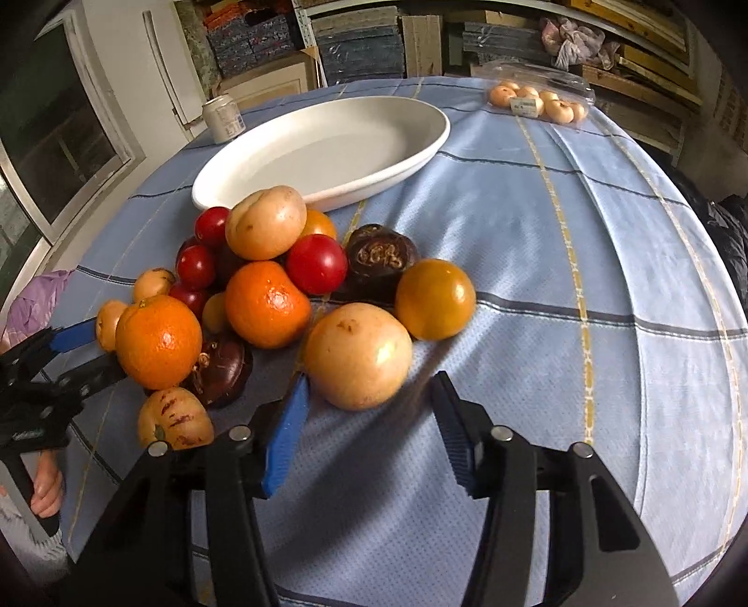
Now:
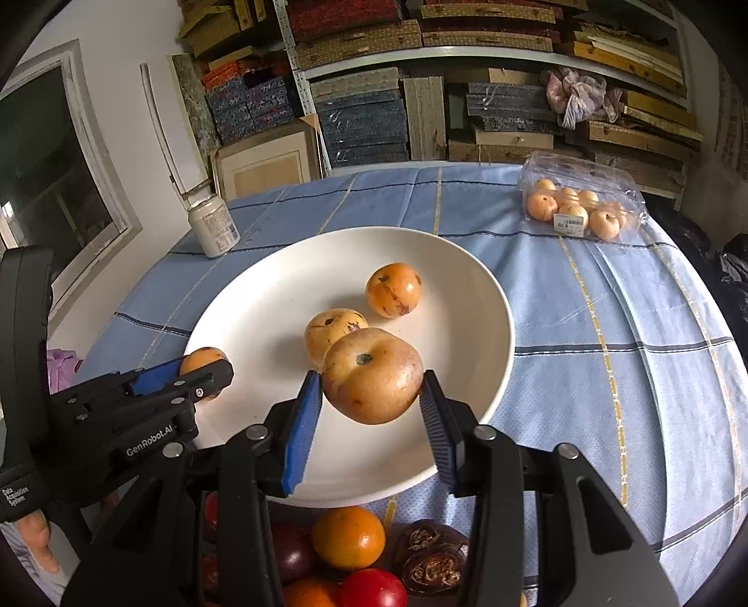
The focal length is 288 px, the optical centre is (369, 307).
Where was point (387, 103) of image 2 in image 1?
[385, 38]
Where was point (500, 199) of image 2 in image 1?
[470, 94]
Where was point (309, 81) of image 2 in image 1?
[310, 17]
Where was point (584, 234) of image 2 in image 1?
[539, 115]
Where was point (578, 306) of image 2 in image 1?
[521, 146]
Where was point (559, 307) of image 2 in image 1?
[503, 144]
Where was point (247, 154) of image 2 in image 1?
[248, 85]
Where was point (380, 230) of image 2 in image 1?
[360, 98]
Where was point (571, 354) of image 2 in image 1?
[509, 165]
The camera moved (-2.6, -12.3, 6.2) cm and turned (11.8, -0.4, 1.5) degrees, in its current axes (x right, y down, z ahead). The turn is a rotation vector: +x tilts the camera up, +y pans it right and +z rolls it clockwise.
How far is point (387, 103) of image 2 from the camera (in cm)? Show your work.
In image 1: (385, 38)
Lens distortion: too large to triangulate
Estimated depth ≈ 99.5 cm
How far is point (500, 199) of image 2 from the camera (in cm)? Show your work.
In image 1: (470, 94)
Lens distortion: too large to triangulate
Estimated depth ≈ 36.2 cm
